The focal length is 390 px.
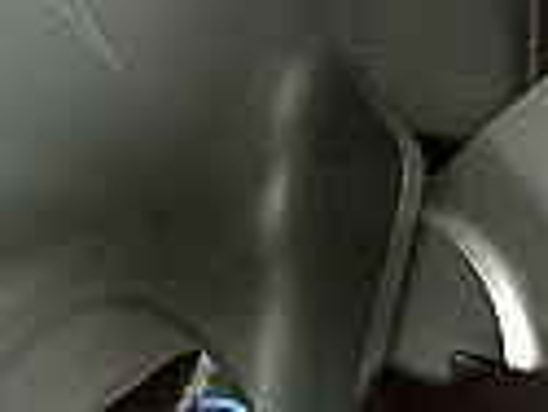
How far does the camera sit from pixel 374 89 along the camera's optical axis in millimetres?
162

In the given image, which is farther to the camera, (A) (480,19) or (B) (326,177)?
(A) (480,19)

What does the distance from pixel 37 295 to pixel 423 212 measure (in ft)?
0.475

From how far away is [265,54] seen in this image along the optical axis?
0.522 feet

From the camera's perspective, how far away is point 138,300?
0.489 feet

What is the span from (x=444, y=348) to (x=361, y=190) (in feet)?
0.217

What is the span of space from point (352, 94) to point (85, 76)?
99 mm

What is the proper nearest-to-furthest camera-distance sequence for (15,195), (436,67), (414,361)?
1. (15,195)
2. (414,361)
3. (436,67)

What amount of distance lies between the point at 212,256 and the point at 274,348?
0.173 feet

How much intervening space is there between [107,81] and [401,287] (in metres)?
0.136

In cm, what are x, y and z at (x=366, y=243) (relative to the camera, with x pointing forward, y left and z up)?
(15.3, -3.5, -1.4)

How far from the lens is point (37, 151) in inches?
4.96

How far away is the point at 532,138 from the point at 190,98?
117 mm

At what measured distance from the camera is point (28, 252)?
0.128 meters

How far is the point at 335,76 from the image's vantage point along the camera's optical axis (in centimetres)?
16.4

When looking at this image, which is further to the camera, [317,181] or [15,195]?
[317,181]

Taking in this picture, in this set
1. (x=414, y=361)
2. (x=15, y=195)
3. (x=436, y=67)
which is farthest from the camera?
(x=436, y=67)

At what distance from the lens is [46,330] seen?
13.4cm

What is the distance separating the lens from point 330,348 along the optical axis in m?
0.167

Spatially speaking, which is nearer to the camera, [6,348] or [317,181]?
[6,348]

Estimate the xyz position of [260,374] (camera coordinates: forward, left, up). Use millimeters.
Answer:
(177, 6, -77)

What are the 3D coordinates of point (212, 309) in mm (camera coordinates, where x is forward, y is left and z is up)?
(165, 26, -44)

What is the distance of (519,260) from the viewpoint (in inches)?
5.15
